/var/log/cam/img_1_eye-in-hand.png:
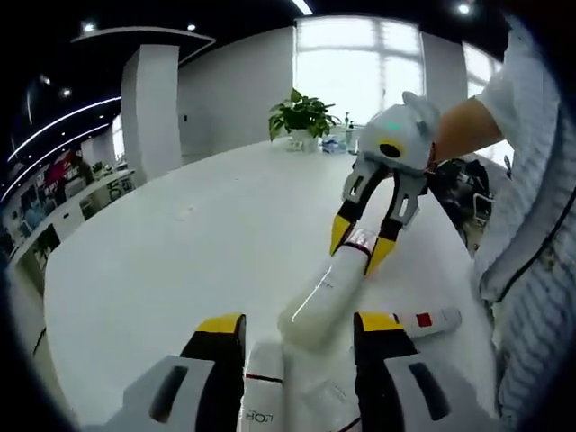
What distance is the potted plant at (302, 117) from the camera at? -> 97.4cm.
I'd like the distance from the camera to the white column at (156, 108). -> 163.5cm.
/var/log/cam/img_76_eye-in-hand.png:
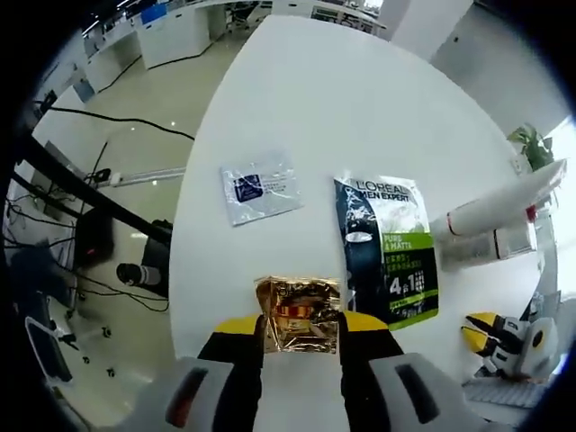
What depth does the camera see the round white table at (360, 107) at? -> 21.5cm.
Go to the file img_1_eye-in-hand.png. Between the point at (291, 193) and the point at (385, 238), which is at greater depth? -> The point at (291, 193).
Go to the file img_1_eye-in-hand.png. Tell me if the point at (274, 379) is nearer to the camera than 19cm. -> Yep.
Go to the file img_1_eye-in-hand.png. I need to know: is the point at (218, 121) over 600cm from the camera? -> Nope.
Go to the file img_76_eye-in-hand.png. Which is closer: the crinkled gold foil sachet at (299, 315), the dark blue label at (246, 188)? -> The crinkled gold foil sachet.
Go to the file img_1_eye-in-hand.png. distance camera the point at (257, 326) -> 17.3cm.
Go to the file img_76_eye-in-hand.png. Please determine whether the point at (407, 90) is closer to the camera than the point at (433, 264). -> Nope.
